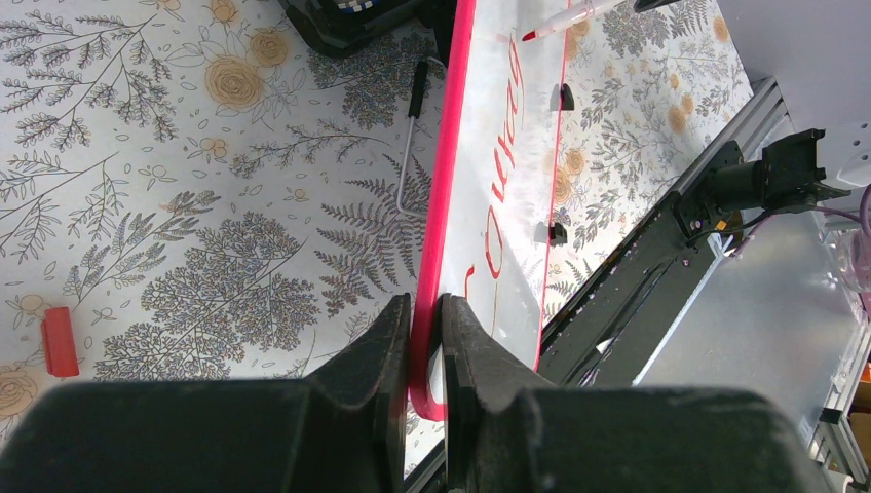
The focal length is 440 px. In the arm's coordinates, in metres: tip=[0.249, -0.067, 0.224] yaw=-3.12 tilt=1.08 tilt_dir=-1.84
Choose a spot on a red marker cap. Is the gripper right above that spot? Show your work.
Red marker cap: pixel (62, 362)
Going straight down, the gripper lands at: (298, 308)
Error right in the image: about -0.138 m
Error up in the image: about -0.032 m
Image right, in the arm's axes = (cos(yaw), sin(yaw)) = (cos(-3.12), sin(-3.12)) = (-1.000, -0.022)
Image up, in the arm's axes = (-sin(yaw), cos(yaw)) = (0.022, -1.000)
Move = error right * image right + error up * image up = -0.138 * (-1.000, -0.022) + (-0.032) * (0.022, -1.000) = (0.137, 0.035) m
Target = tip + move = (0.249, -0.067) + (0.137, 0.035) = (0.386, -0.032) m
Distance to move = sqrt(0.137^2 + 0.035^2) = 0.141 m
Lined up (within 0.02 m)? 0.141 >= 0.02, so no
